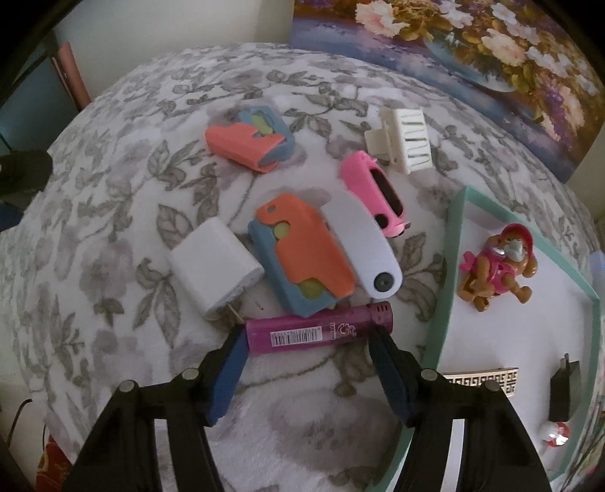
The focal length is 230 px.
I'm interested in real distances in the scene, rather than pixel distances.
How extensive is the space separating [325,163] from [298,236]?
0.276 feet

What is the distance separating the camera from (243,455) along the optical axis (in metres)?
0.101

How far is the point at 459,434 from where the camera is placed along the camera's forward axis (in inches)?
3.99

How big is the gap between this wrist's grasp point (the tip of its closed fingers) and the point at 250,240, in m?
0.068

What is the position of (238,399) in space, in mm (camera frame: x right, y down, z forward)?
(-39, 77, 114)

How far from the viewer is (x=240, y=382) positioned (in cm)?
11.8

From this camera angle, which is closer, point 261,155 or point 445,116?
point 261,155

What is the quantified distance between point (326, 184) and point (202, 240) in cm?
9.7

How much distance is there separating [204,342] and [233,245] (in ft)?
0.200

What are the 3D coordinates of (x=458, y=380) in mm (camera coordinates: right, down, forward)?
(89, 67, 102)

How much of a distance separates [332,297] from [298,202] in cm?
5.7

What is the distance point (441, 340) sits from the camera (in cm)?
10.3

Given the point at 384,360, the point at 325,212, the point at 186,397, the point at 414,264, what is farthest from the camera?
the point at 414,264

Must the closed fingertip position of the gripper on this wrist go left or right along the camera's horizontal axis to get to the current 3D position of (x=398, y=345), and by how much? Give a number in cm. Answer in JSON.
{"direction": "right", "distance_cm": 5.4}

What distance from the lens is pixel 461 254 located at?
0.478 ft

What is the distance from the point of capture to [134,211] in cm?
15.6

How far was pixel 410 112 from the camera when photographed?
13.0cm

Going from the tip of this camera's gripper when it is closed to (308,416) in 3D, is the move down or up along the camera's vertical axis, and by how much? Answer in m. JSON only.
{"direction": "down", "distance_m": 0.049}

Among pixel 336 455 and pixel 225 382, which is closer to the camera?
pixel 225 382

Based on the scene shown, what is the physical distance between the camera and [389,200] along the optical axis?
0.482 feet

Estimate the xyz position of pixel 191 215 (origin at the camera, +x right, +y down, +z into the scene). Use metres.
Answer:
(-0.085, -0.037, 0.154)

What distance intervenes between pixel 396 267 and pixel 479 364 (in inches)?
4.19

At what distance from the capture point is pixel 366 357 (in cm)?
12.5

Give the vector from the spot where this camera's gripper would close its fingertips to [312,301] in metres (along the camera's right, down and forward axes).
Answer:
(0.002, -0.019, -0.013)

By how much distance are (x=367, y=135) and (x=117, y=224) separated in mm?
231

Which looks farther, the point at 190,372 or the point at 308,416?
the point at 308,416

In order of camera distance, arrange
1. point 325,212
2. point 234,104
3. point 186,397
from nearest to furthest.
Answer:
point 186,397 < point 325,212 < point 234,104
